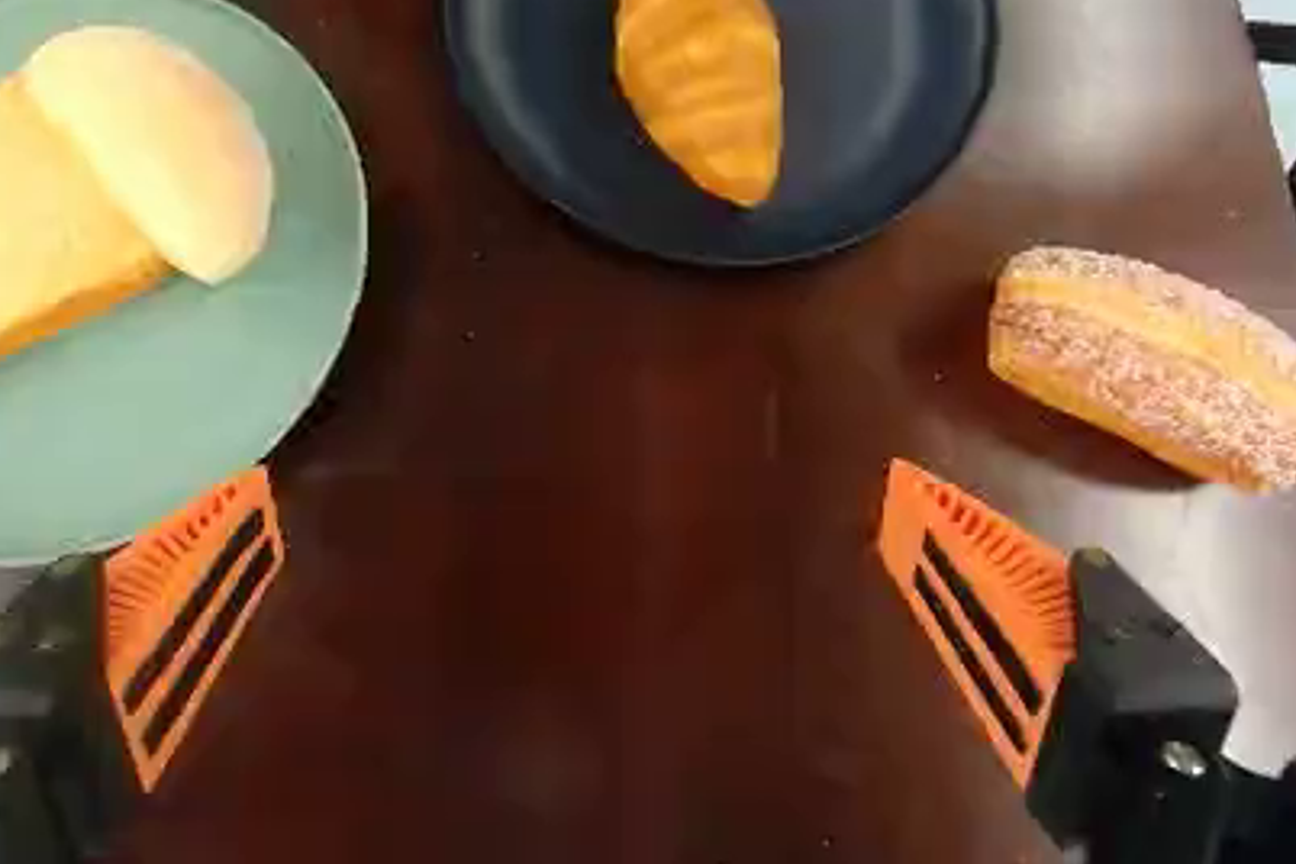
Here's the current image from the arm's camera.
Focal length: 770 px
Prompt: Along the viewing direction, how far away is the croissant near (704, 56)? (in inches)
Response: Roughly 12.6in from the viewpoint.

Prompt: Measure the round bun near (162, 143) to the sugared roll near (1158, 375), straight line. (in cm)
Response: Around 38.4cm.

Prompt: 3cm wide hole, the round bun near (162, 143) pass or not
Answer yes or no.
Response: no

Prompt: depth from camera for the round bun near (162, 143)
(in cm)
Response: About 28.9cm from the camera.

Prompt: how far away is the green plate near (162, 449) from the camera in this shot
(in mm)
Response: 314mm.

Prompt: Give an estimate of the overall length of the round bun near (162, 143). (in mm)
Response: around 107mm

